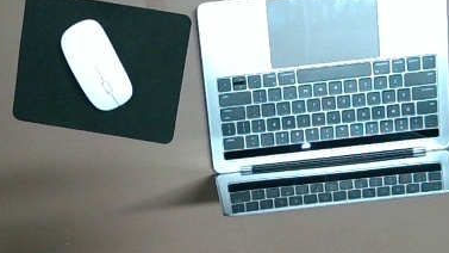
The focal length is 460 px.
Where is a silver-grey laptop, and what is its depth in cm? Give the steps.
Position in the image: (326, 85)
Edge pixels: (207, 110), (448, 83)
Apparent size = √((448 − 207)² + (110 − 83)²) = 243 px
Actual size ≈ 30.0 cm
Distance from the camera = focal length × actual size ÷ apparent size = 460 × 30.0 ÷ 243 = 56.8 cm
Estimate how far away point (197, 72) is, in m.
0.576
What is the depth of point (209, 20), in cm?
56.0
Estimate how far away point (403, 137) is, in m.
0.578
